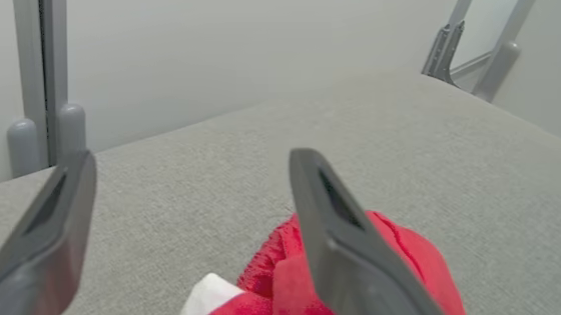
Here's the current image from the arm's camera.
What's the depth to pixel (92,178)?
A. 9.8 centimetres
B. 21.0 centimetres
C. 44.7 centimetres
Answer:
A.
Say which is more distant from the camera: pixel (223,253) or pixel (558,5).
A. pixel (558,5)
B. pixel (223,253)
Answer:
A.
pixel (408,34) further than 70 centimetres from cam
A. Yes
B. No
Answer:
A.
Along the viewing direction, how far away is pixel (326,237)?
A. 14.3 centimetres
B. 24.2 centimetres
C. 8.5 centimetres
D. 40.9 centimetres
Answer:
C.
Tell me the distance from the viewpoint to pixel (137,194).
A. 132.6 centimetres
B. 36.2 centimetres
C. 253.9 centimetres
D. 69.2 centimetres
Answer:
B.
